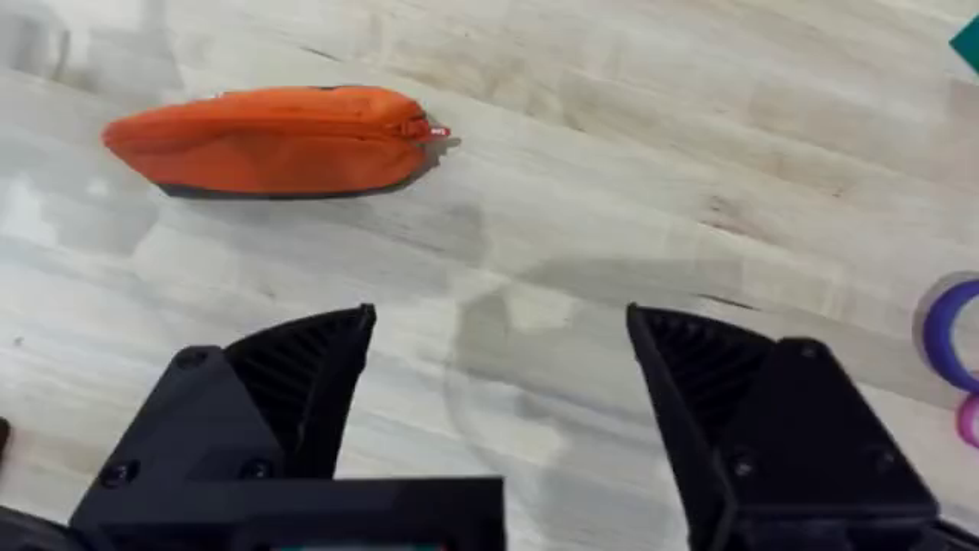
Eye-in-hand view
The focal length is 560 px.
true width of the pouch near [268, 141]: 8.4cm
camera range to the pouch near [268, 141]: 40.1cm
